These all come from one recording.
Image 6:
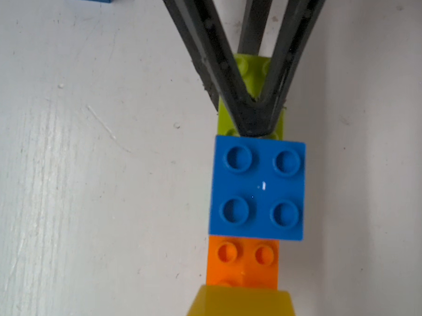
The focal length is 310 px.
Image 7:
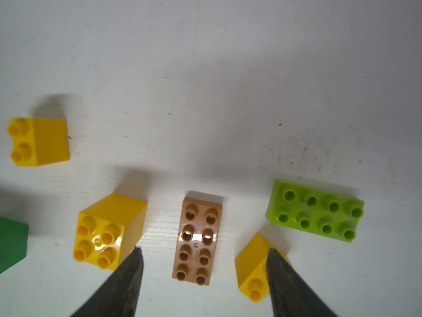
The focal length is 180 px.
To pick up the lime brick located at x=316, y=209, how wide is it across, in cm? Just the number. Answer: 3.3
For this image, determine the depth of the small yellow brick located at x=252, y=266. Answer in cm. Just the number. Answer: 13.1
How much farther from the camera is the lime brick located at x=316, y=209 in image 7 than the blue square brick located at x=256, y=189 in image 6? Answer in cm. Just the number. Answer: 3.1
